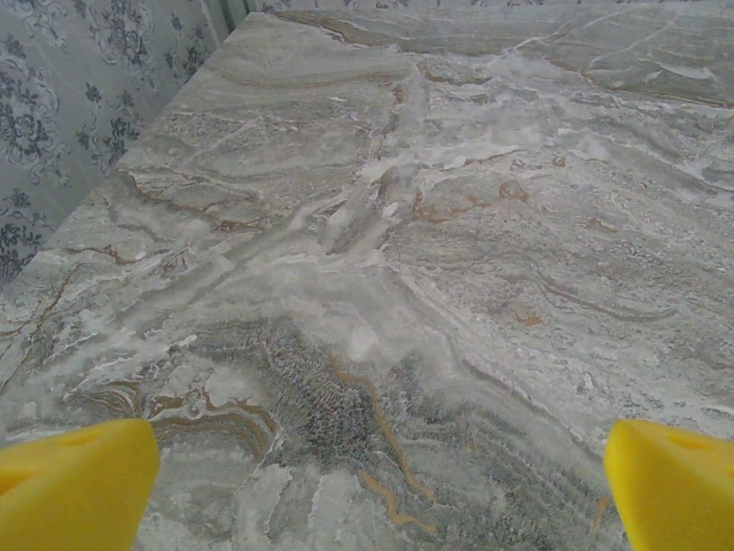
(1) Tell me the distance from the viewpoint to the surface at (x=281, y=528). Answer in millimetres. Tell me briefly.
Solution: 139 mm from the camera.
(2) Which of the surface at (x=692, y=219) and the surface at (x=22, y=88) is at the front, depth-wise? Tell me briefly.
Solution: The surface at (x=692, y=219) is in front.
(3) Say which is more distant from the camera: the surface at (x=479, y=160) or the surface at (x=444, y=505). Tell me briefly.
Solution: the surface at (x=479, y=160)
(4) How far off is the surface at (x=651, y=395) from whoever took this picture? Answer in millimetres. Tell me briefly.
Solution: The depth is 152 mm.
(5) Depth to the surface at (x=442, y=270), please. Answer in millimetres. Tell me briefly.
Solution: Around 196 mm.
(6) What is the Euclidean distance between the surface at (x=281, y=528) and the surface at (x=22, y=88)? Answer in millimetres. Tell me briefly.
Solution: roughly 296 mm
